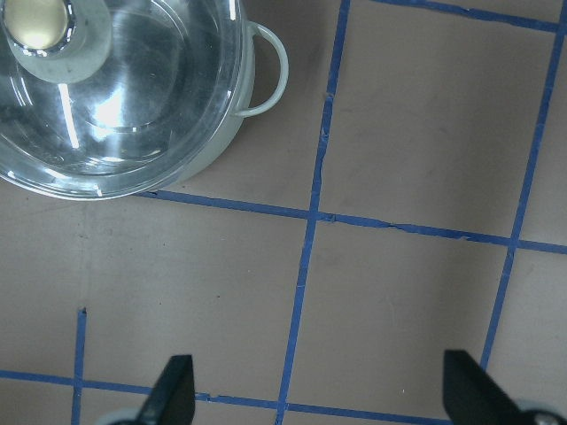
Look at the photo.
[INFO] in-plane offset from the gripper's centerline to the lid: left 16 cm, up 15 cm
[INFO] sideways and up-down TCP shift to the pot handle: left 3 cm, up 18 cm
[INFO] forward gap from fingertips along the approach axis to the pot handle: 17 cm
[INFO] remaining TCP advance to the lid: 22 cm
